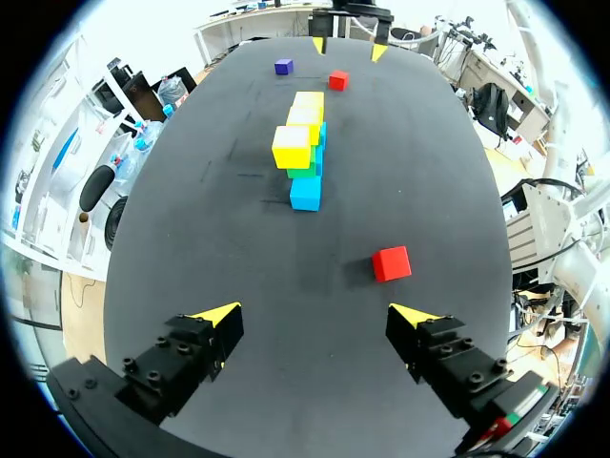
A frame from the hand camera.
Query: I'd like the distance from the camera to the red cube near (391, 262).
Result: ~18.6 centimeters
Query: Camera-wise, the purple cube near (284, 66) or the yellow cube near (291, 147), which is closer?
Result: the yellow cube
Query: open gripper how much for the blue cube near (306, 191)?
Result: ~3.2 centimeters
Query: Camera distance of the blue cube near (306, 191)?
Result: ~20.8 centimeters
